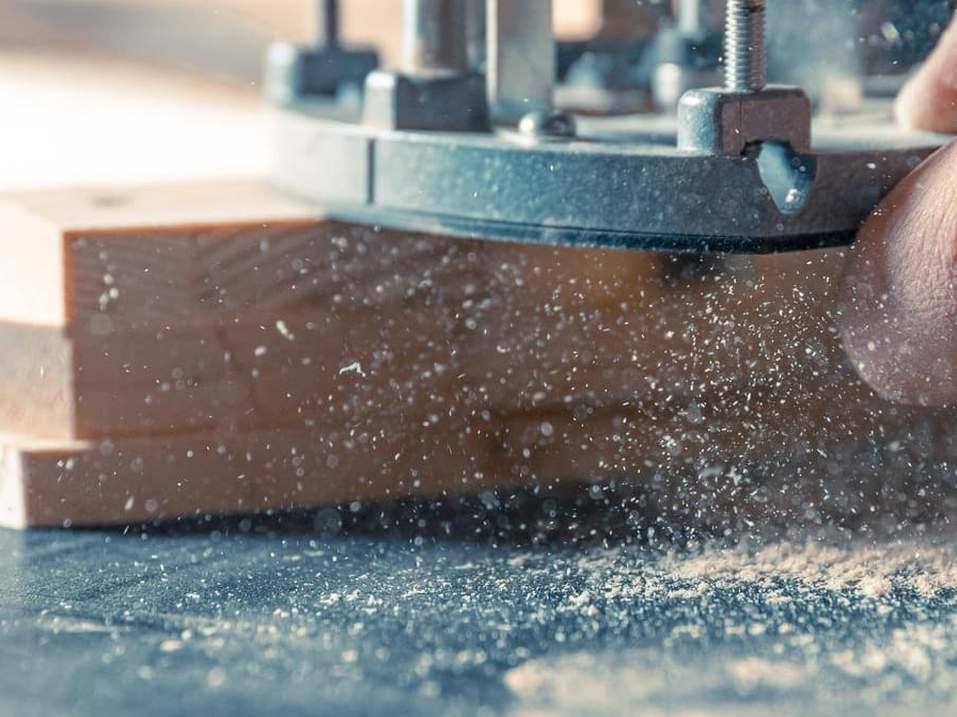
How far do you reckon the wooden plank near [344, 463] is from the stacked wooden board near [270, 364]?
3 cm
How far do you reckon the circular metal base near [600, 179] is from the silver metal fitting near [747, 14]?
4 cm
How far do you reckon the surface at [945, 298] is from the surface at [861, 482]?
7 cm
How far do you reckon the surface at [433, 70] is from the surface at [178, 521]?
11 cm
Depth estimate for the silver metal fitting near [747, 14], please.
64 cm
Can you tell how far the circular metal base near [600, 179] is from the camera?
64 cm
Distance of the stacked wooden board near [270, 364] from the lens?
69 cm
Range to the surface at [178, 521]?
68 cm
